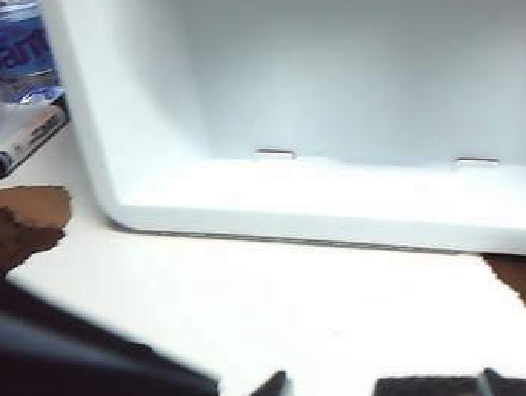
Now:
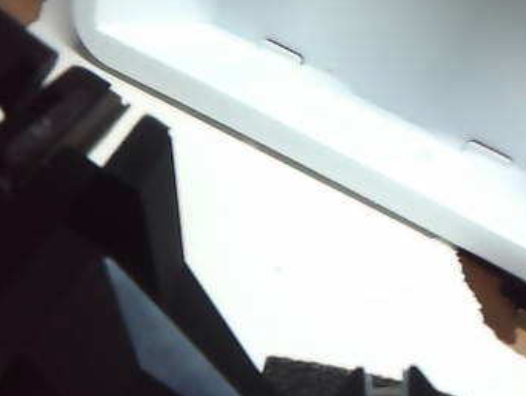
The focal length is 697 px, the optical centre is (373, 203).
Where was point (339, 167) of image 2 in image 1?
[356, 227]
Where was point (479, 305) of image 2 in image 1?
[517, 294]
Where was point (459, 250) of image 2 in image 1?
[483, 255]
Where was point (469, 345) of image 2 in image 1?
[519, 329]
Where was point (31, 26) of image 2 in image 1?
[68, 225]
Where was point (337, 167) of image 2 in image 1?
[355, 228]
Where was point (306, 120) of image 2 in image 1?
[315, 201]
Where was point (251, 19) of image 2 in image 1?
[239, 139]
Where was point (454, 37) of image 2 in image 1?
[404, 83]
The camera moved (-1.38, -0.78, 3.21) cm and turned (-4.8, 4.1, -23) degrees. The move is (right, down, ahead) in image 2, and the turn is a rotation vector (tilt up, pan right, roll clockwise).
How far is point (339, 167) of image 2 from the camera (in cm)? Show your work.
In image 1: (356, 227)
Lens distortion: small
Without the rotation = (356, 227) rotated by (4.8, -4.1, 23) degrees = (311, 152)
Parallax in x = 311 - 339 = -28 px
Pixels from centre = 311 - 373 = -62 px
Depth = (focal length * move right - pixels from centre * move ahead) / parallax = (697 * (-1.38) - (-62) * 3.21) / (-28) = (-961.86 - (-199.02)) / (-28) = -762.84 / (-28) = 27.2 cm
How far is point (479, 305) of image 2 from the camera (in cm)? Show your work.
In image 1: (517, 294)
Lens distortion: small
Without the rotation = (517, 294) rotated by (4.8, -4.1, 23) degrees = (431, 274)
Parallax in x = 431 - 479 = -48 px
Pixels from centre = 431 - 373 = 58 px
Depth = (focal length * move right - pixels from centre * move ahead) / parallax = (697 * (-1.38) - 58 * 3.21) / (-48) = (-961.86 - 186.18) / (-48) = -1148.04 / (-48) = 23.9 cm
